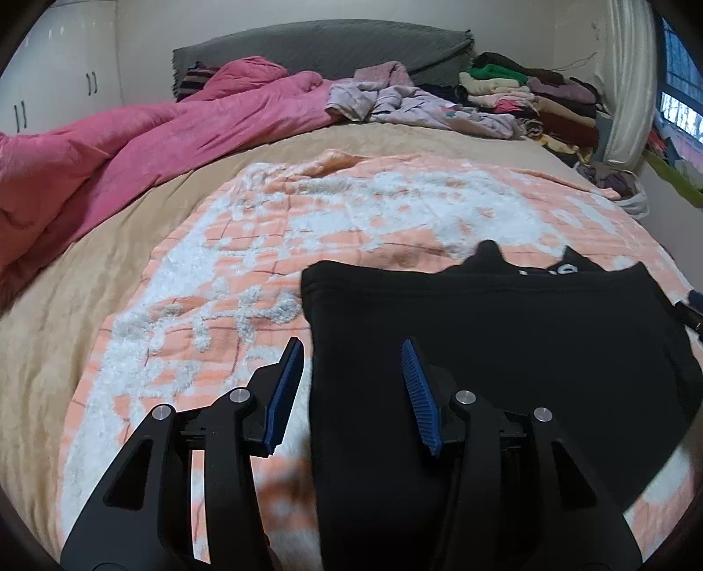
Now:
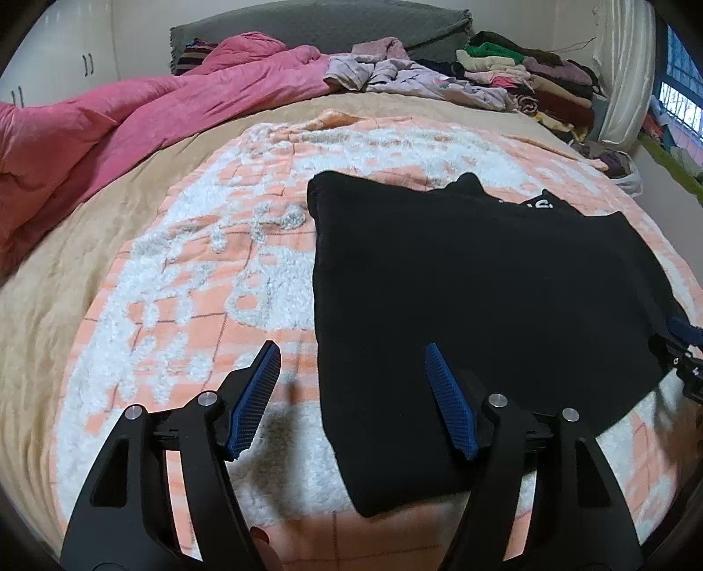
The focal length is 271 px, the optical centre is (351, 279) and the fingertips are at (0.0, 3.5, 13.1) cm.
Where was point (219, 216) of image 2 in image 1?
[203, 298]
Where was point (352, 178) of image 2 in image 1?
[353, 268]
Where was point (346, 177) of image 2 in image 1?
[345, 267]
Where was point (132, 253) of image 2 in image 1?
[113, 333]
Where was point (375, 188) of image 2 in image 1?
[379, 279]
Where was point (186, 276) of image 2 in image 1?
[170, 376]
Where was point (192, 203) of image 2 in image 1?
[177, 271]
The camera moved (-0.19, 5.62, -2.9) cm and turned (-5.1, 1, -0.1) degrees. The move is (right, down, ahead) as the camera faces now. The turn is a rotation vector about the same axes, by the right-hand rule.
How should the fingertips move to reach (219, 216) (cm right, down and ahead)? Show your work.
Same point in image 1: (203, 298)
Lens distortion: too large to triangulate
Depth ~ 22.1 cm
Right of the camera ~ -12.0 cm
Down from the camera ~ -5.8 cm
From the fingertips = (right, down, depth) - fingertips = (-12.0, -5.8, 22.1) - (0.0, 3.5, 13.1) = (-12.0, -9.3, 9.0) cm
Between the fingers? no
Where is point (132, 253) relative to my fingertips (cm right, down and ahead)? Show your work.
Same point in image 1: (113, 333)
Lens distortion: too large to triangulate
Depth ~ 19.4 cm
Right of the camera ~ -20.9 cm
Down from the camera ~ -2.5 cm
From the fingertips = (right, down, depth) - fingertips = (-20.9, -2.5, 19.4) - (0.0, 3.5, 13.1) = (-20.9, -6.0, 6.3) cm
Between the fingers? no
